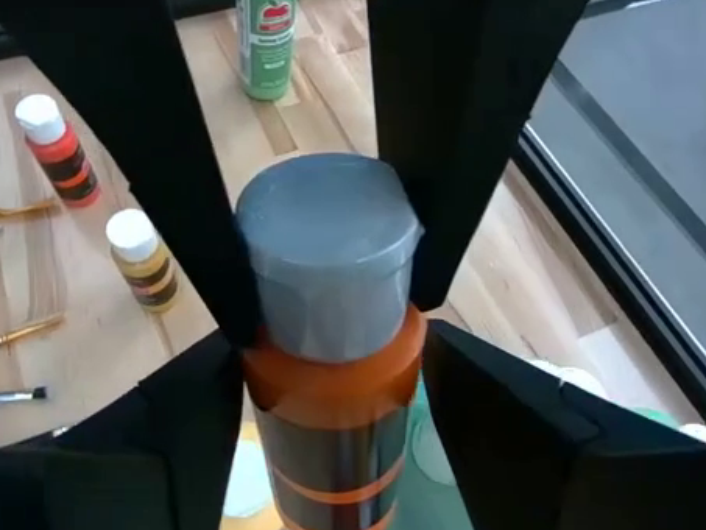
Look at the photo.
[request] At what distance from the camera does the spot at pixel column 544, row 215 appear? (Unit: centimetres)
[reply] 47.2 centimetres
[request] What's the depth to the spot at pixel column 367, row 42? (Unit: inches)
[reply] 21.4 inches
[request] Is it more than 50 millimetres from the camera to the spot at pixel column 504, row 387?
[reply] yep
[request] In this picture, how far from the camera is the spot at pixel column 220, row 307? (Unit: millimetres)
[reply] 79 millimetres
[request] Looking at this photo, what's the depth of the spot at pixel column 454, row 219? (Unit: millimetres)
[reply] 75 millimetres
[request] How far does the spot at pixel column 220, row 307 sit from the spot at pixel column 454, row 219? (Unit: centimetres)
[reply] 3.8 centimetres
